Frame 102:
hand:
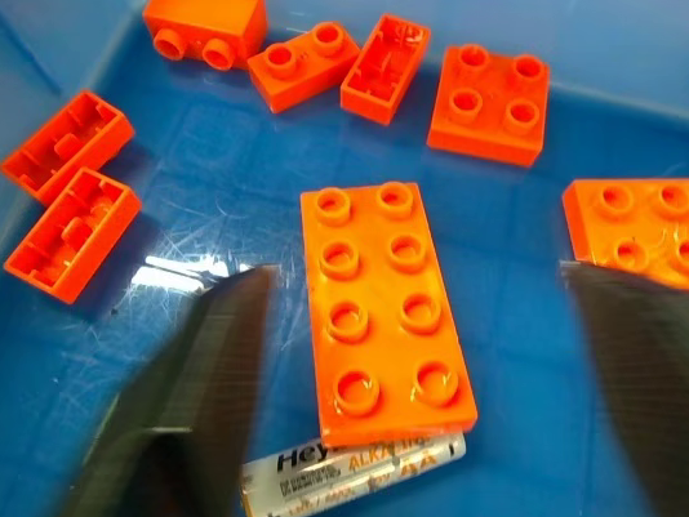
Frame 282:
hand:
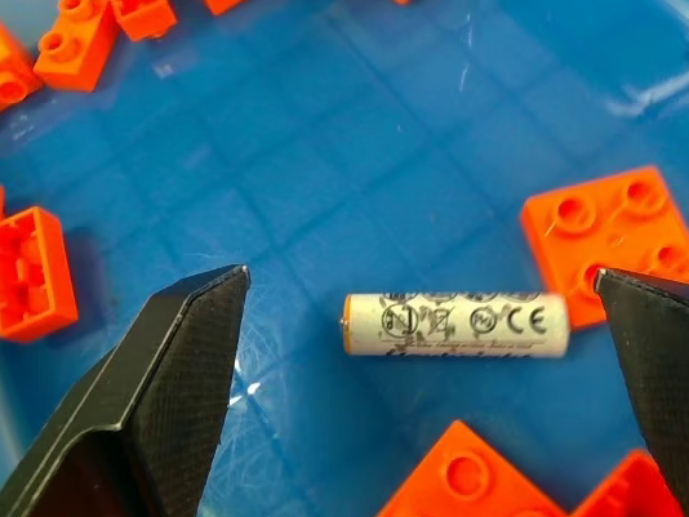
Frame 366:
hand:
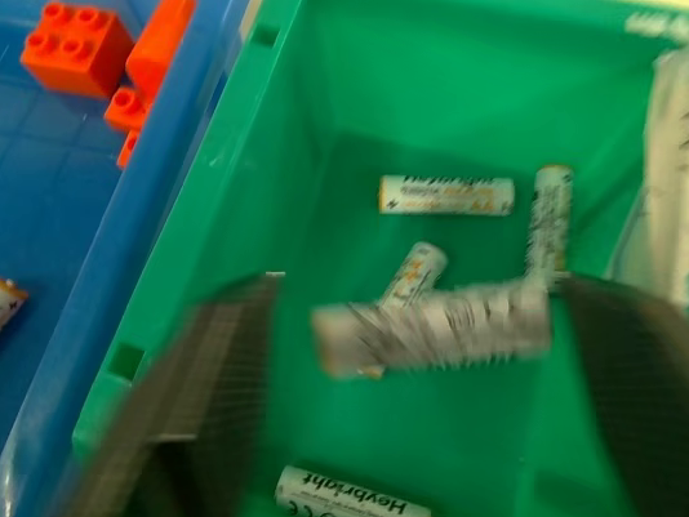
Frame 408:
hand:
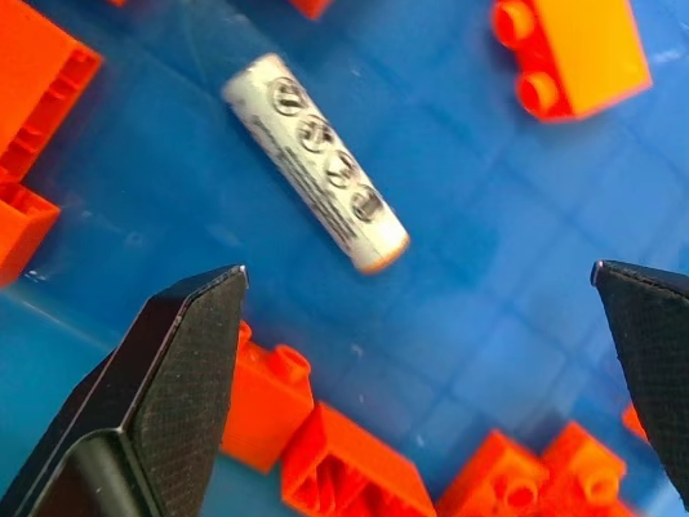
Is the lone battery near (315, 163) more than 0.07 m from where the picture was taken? Yep
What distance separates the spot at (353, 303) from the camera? About 0.134 m
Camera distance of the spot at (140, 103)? About 0.112 m
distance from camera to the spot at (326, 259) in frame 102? About 0.128 m
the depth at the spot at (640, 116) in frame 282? About 0.132 m
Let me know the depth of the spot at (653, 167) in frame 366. About 0.122 m
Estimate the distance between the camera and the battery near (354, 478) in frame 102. About 0.112 m
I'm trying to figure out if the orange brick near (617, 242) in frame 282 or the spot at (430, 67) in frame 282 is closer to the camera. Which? The orange brick near (617, 242) in frame 282
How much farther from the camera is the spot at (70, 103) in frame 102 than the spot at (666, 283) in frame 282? 0.064 m
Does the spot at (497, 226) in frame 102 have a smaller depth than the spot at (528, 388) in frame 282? Nope
